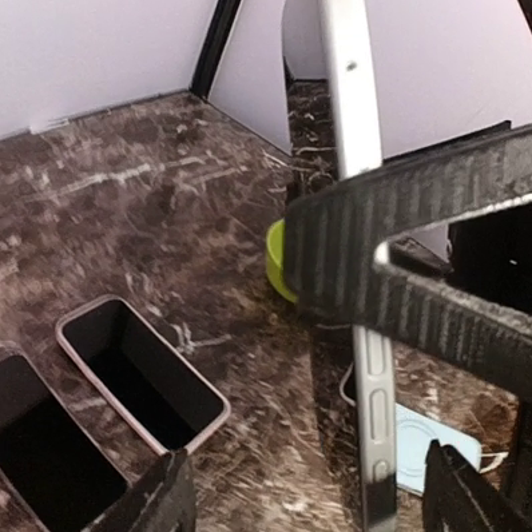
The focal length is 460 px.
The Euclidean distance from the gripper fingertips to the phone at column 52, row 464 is 26.5 centimeters.
